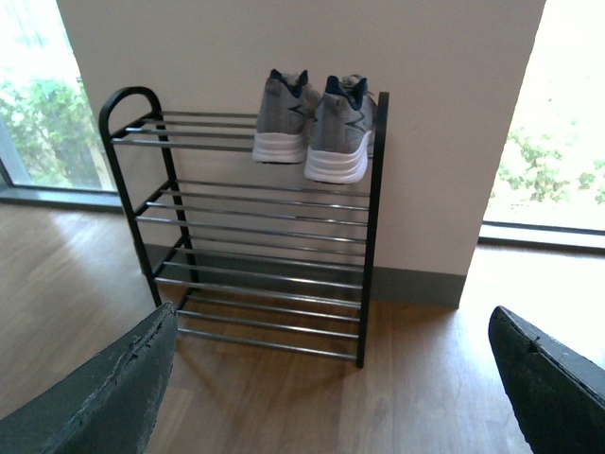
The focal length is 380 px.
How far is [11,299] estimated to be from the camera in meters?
1.07

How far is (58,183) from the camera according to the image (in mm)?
1472

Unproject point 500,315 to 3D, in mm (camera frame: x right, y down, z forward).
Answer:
(50, 21, 95)

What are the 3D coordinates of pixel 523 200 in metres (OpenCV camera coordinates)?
(0.656, -0.093, 1.111)

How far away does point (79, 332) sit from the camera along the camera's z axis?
0.95 meters

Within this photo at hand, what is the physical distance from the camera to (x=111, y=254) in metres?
1.24

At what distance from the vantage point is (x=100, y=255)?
1.23 m

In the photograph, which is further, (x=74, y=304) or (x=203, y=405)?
(x=74, y=304)

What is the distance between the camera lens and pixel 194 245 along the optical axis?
97.9cm

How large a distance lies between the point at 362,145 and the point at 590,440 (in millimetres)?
497

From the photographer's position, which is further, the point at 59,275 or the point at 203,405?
the point at 59,275

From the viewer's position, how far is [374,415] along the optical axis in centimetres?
75.0

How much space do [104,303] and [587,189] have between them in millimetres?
1413

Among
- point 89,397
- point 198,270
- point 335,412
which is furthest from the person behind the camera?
point 198,270

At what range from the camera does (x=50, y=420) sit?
0.06 m

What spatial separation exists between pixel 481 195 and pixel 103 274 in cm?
107.2

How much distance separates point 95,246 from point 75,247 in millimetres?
68

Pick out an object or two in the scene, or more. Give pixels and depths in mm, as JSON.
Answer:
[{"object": "shoe rack", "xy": [369, 237], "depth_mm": 624}]
